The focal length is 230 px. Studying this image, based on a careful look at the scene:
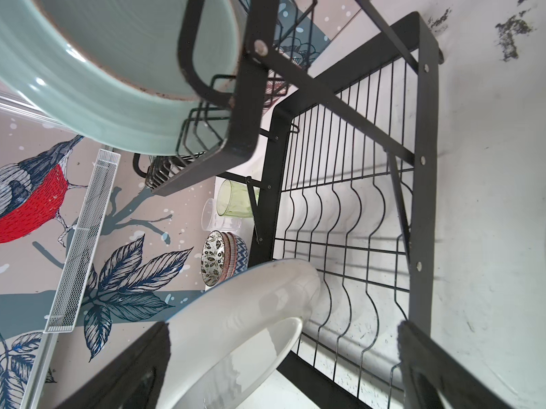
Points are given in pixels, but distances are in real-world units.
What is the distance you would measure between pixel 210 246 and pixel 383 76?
0.492 metres

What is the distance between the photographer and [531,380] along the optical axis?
17.1 centimetres

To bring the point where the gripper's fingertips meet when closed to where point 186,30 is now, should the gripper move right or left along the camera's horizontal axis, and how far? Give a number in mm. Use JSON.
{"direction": "left", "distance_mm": 43}

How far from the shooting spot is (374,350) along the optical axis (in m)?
0.275

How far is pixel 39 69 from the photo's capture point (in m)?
0.130

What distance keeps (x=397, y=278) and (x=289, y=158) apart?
286mm

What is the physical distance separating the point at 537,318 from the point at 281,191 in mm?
362

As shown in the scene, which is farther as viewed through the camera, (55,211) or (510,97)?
(55,211)

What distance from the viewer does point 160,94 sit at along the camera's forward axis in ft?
0.519

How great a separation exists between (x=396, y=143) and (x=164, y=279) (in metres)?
0.808

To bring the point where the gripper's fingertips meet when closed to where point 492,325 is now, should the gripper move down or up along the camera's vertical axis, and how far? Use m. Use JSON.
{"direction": "down", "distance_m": 0.051}

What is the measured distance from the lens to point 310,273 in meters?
0.194

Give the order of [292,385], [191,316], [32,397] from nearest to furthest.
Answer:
[191,316]
[292,385]
[32,397]

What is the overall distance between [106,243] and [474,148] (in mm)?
891

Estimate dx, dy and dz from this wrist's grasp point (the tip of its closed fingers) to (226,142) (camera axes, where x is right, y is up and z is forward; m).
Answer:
(-0.027, 0.078, 0.022)

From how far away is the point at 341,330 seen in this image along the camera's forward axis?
0.315 metres

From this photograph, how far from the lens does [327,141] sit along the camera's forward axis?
1.268 feet

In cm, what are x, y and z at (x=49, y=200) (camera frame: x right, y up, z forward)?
(-63.0, 1.1, 68.1)

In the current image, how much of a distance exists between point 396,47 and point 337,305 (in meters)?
0.300

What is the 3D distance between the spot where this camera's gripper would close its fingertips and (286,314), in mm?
84

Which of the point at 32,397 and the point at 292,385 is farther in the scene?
the point at 32,397

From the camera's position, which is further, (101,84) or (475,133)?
(475,133)

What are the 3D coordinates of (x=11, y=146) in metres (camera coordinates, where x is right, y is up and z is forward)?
(-0.718, 0.150, 0.666)

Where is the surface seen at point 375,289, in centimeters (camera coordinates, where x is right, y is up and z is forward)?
(12.9, -10.0, 28.6)

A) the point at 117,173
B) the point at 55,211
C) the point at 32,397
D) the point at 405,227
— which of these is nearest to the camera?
the point at 405,227

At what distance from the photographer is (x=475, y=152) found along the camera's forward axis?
0.226 meters

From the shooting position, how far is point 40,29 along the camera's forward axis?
0.127m
